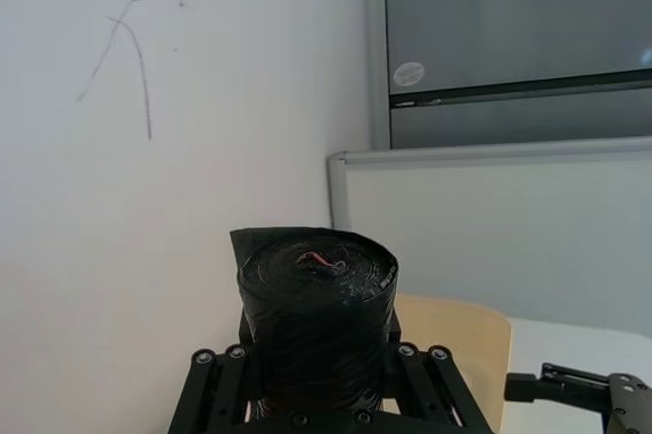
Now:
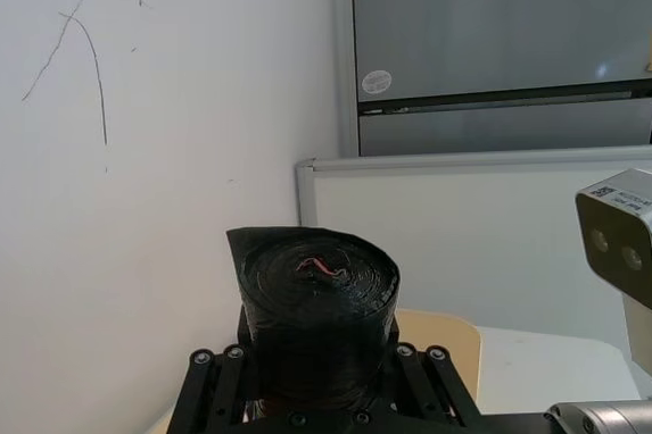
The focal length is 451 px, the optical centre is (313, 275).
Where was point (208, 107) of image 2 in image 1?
[244, 102]
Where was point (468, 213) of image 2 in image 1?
[500, 205]
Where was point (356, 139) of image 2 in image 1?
[388, 131]
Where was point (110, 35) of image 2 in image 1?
[154, 37]
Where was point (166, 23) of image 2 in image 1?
[205, 22]
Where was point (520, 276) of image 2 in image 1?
[554, 269]
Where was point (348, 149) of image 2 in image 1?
[380, 141]
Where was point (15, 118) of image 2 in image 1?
[70, 117]
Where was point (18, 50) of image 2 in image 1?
[73, 54]
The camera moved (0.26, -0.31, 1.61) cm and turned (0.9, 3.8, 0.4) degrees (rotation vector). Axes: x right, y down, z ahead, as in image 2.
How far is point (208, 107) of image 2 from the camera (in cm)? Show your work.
Match in image 1: (244, 102)
Lens distortion: small
Without the rotation = (244, 102) rotated by (-0.9, -3.8, -0.4) degrees = (212, 109)
Shift in x = 212 - 208 = 4 px, too small to triangulate
Estimated depth ≈ 57.7 cm
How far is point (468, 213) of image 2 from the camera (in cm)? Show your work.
Match in image 1: (500, 205)
Lens distortion: small
Without the rotation = (500, 205) rotated by (-0.9, -3.8, -0.4) degrees = (465, 213)
Shift in x = 465 - 468 = -3 px, too small to triangulate
Estimated depth ≈ 74.2 cm
